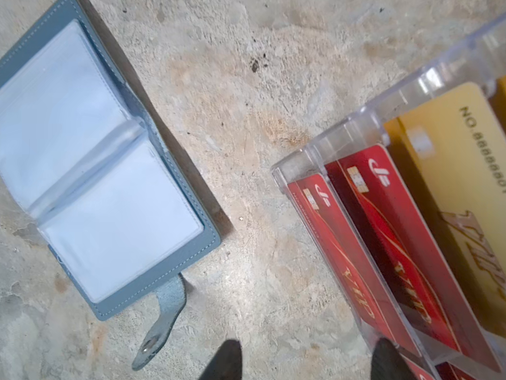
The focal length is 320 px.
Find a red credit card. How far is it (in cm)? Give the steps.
Location: (350, 250)
Edges: (303, 179), (397, 344)
Span in pixels = √((397 - 303)² + (344 - 179)²) = 190 px
Physical span ≈ 8.6 cm
Distance = focal length × physical span / span in pixels = 320 × 8.6 / 190 = 14.5 cm
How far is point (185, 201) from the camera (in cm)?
18.7
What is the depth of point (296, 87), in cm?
17.8
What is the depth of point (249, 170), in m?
0.19
